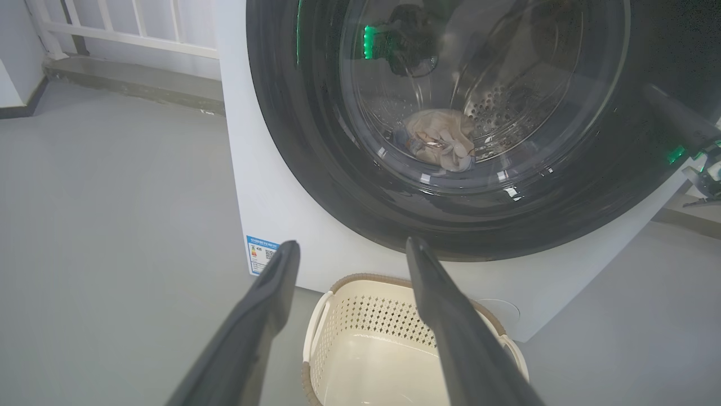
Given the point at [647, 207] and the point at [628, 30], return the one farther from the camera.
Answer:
point at [647, 207]
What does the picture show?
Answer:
A gripper's two dark fingers point toward a white front-loading washing machine with a beige cloth inside and a cream basket on the grey floor in front of it.
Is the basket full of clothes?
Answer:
No, the basket looks empty.
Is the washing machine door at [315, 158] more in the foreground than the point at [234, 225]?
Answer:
Yes.
